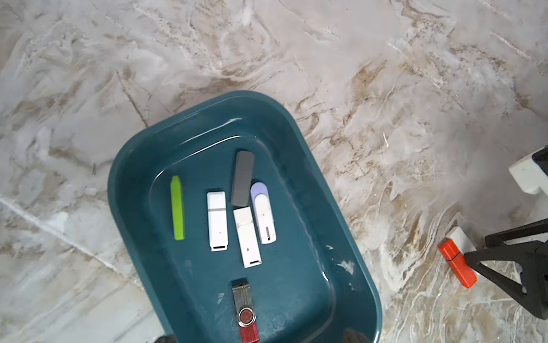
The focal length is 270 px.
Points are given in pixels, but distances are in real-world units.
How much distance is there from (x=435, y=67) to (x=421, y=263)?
0.23 meters

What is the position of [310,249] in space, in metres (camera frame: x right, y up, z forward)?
(0.038, -0.079, 0.281)

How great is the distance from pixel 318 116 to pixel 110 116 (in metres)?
0.22

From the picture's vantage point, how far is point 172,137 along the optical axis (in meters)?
0.24

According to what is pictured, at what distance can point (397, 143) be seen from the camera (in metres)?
0.33

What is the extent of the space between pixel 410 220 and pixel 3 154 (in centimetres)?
42.4

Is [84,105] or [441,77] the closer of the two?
[84,105]

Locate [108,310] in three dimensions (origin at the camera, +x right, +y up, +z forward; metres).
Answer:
(-0.155, -0.122, 0.234)

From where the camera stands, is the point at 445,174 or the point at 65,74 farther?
the point at 445,174

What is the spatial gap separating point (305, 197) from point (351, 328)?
4.92 inches

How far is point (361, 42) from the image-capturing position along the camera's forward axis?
1.122 feet

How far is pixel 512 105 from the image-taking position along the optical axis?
14.77 inches

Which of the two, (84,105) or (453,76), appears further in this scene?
(453,76)

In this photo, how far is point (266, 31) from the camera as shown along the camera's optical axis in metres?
0.32

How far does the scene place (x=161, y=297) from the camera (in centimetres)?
19.7

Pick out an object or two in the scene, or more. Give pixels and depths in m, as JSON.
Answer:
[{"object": "storage box", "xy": [297, 269], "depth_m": 0.274}]

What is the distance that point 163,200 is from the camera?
257 millimetres

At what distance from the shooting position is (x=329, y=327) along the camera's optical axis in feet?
0.87
